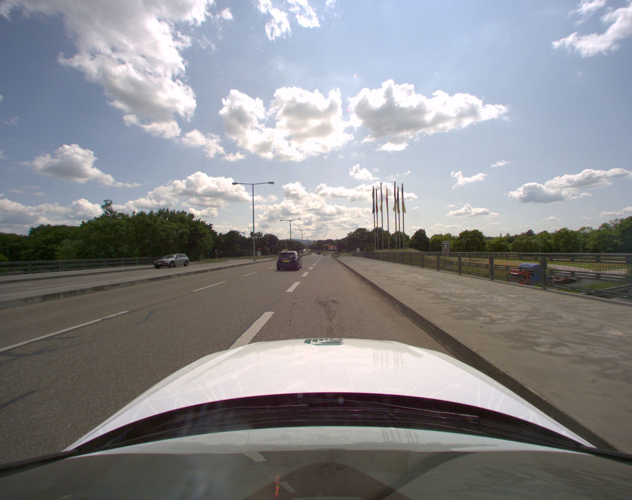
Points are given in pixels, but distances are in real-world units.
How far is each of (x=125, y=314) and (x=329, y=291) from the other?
5.81 metres

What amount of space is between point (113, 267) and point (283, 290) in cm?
2943

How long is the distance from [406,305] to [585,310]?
323 cm

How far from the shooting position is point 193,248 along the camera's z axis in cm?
4640

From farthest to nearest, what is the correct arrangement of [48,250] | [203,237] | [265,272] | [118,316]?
[48,250] → [203,237] → [265,272] → [118,316]

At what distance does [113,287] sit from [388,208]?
7054cm

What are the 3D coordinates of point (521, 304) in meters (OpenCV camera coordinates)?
(4.33, 1.19, 5.08)

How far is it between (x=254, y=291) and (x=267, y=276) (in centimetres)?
539

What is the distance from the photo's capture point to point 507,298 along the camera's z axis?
18.8ft

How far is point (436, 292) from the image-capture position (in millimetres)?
6927

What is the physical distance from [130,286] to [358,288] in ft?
31.1

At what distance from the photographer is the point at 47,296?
24.1 feet

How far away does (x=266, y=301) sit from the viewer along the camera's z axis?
6.96 meters

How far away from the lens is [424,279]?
383 inches

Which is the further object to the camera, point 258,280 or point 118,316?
point 258,280

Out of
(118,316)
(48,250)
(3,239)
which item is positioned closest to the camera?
(118,316)

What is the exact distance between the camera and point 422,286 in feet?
25.7

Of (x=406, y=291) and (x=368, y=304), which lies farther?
(x=406, y=291)

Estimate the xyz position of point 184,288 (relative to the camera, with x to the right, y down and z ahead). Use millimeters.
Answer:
(-5385, 1565, 9387)

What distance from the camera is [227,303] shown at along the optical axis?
22.4 feet

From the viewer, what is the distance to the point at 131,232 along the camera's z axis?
1262 inches

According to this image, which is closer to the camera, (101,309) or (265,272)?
(101,309)

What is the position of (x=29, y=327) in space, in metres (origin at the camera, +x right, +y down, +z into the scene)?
(-5.65, 1.51, 4.60)
